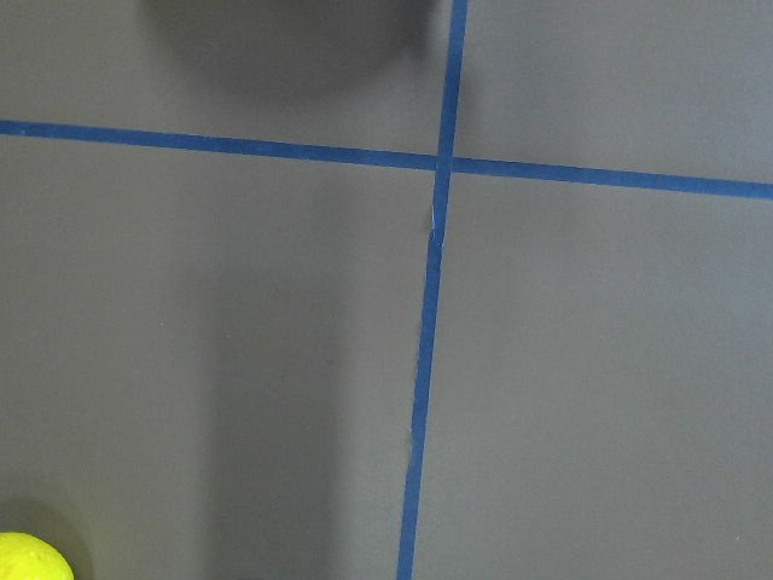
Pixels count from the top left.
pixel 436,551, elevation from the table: 0.0 cm
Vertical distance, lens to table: 36.9 cm
